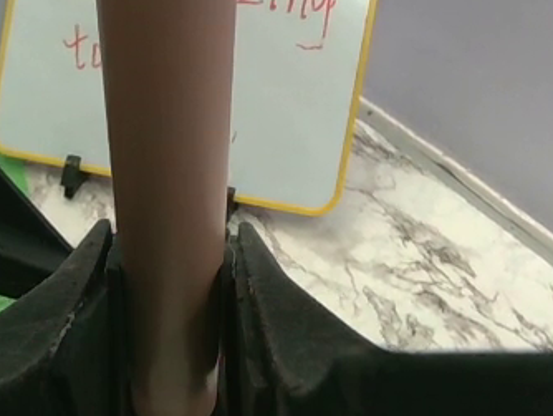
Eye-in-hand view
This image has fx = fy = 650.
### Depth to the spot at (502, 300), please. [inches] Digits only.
22.6

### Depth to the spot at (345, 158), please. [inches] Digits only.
22.9

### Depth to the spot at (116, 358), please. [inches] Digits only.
4.7

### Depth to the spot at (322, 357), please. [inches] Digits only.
3.0

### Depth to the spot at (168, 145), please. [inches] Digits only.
3.4

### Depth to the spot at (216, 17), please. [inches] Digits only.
3.1

